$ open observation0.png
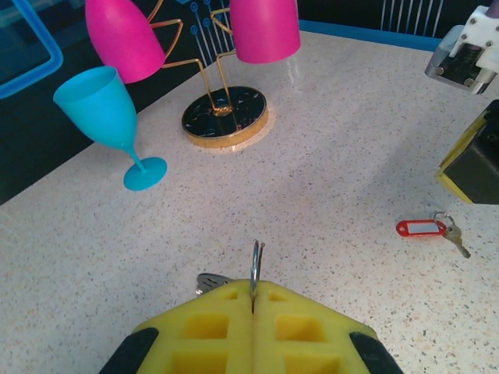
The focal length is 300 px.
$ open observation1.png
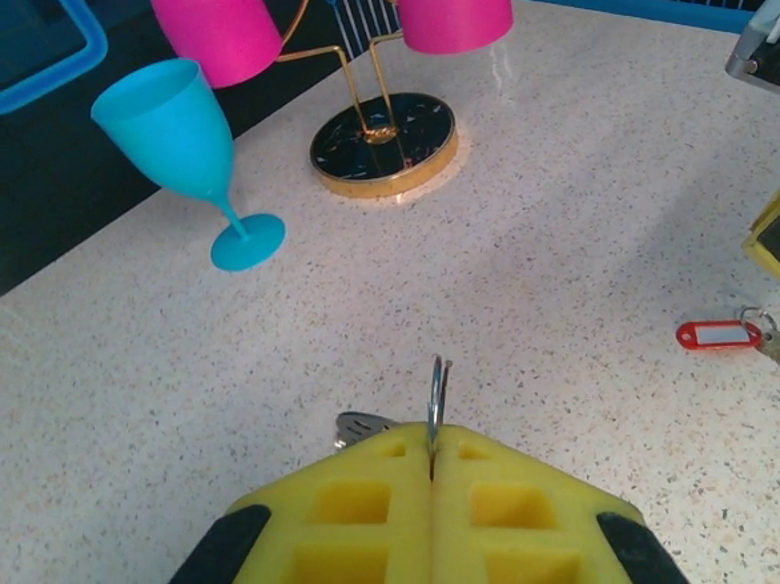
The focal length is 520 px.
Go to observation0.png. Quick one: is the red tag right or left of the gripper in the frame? Right.
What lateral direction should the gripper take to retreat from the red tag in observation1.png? Left.
